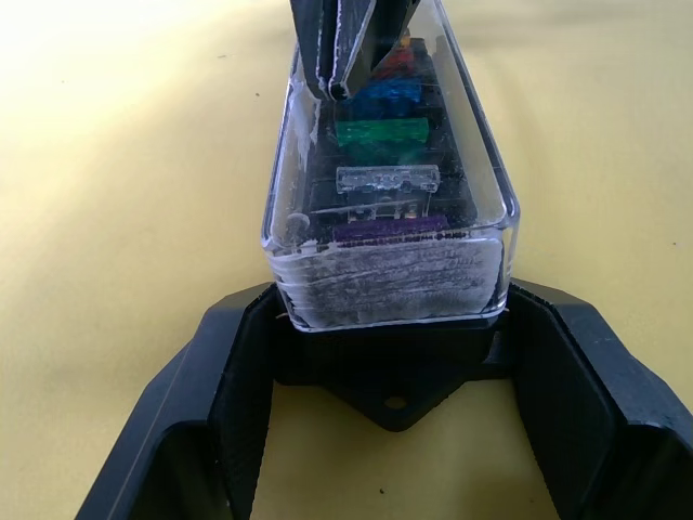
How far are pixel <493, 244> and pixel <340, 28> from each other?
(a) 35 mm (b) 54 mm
b
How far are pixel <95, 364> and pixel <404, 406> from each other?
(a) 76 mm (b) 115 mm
a
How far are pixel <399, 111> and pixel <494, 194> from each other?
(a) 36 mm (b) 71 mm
a
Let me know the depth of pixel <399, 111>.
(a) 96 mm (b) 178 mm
a
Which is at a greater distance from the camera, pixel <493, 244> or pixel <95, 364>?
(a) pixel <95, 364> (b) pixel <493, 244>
a
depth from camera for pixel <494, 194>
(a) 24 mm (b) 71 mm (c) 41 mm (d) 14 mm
b
